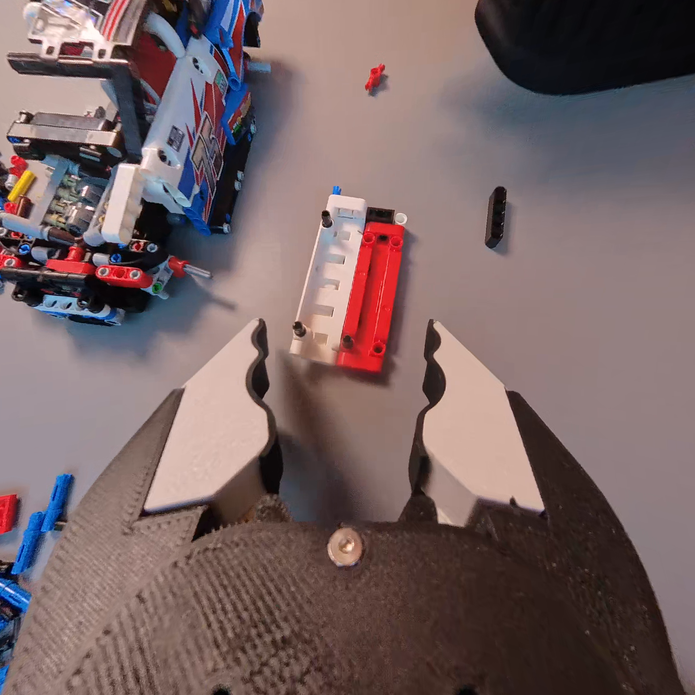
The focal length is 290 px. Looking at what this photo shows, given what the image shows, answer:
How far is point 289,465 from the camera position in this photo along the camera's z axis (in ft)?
0.474

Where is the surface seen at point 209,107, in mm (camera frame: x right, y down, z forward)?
(-77, -135, 163)

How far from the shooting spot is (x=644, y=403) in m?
0.150

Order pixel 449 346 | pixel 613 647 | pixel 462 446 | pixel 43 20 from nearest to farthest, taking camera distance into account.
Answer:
pixel 613 647 < pixel 462 446 < pixel 449 346 < pixel 43 20

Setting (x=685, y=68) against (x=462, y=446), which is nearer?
(x=462, y=446)

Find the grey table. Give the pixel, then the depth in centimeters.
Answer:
(564, 338), 16.0 centimeters

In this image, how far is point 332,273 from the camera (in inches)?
6.46

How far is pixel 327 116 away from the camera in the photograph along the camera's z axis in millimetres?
207

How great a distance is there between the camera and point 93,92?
0.704 ft

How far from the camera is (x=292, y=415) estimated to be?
151mm

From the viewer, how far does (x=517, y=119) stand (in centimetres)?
20.4

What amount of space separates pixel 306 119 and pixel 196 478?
0.778ft

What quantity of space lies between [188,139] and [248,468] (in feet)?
0.559

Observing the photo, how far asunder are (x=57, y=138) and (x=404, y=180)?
0.595 feet

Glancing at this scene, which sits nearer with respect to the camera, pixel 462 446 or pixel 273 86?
pixel 462 446

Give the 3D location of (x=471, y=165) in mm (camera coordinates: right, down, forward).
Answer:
(83, -121, 194)

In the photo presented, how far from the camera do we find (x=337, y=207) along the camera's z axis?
6.57 inches

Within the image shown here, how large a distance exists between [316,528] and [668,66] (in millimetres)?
359
